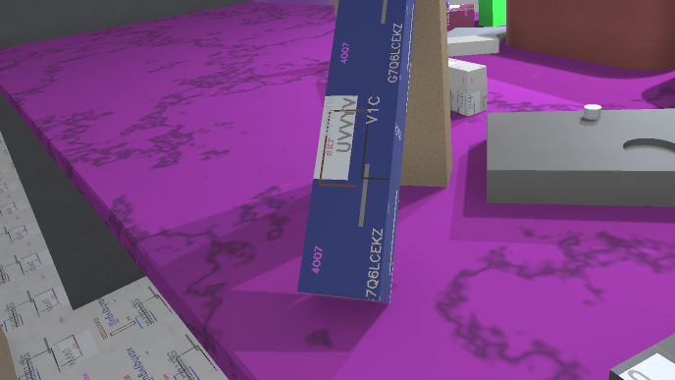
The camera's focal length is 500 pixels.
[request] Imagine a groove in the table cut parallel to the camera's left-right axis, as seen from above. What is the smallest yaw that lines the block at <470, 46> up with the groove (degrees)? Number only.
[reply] 9
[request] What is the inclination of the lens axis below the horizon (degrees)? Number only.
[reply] 27
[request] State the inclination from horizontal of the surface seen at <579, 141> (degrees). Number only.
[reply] 0
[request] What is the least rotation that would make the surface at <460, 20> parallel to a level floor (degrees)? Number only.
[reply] 90
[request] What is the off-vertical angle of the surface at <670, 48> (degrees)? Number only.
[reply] 0
